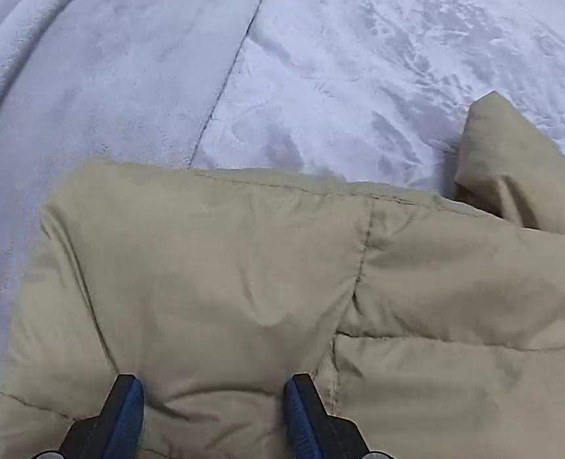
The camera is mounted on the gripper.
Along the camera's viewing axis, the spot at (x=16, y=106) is 0.181 m out.
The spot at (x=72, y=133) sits 0.183 m from the camera.
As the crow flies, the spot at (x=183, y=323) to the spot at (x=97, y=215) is 0.052 m.
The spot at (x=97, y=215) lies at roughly 0.137 m from the camera.
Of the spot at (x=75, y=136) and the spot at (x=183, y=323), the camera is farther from the spot at (x=75, y=136).
